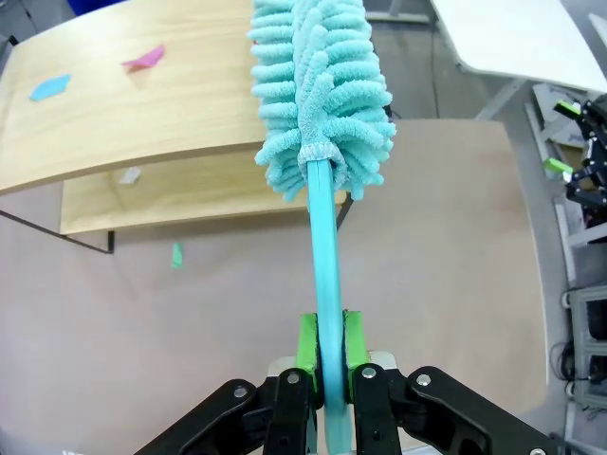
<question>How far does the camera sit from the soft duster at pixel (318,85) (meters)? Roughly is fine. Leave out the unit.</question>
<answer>0.12</answer>
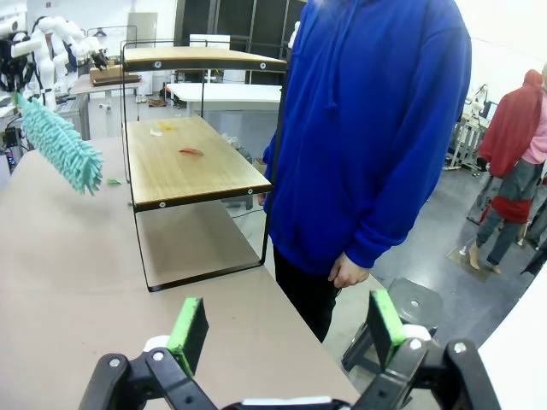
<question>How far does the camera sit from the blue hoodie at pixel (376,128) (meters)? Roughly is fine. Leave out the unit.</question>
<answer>0.44</answer>
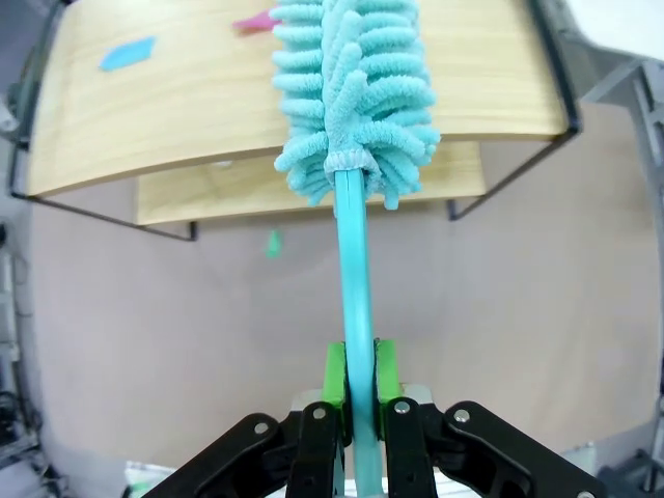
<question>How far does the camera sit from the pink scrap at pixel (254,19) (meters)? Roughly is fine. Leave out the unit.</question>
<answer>0.22</answer>
